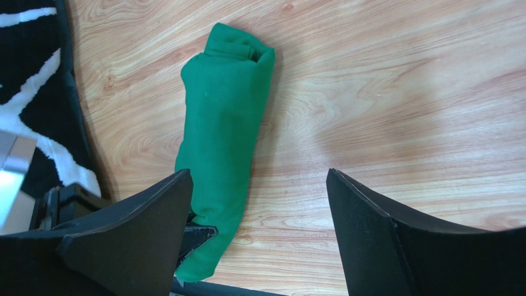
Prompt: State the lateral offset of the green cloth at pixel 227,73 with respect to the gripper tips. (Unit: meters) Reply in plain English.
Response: The TCP must translate sideways to align with the green cloth at pixel 227,73, by 0.025m to the left.

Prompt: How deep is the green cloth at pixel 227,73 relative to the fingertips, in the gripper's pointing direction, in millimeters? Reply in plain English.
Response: The fingertips would come level with the green cloth at pixel 227,73 after a forward move of 93mm.

